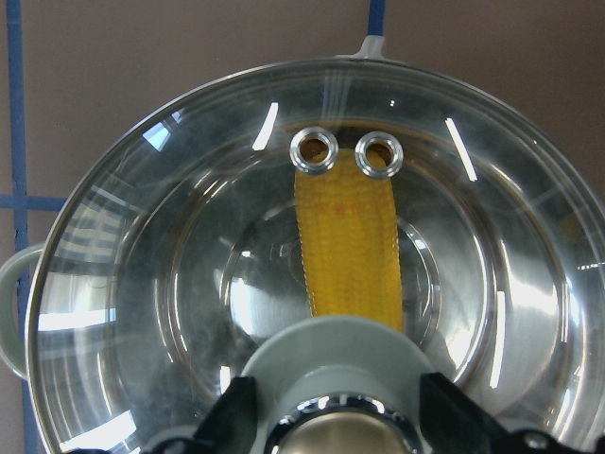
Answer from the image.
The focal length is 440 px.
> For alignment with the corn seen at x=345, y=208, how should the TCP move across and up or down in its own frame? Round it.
1cm right, then 6cm up
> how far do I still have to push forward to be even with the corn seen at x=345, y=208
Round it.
~5cm
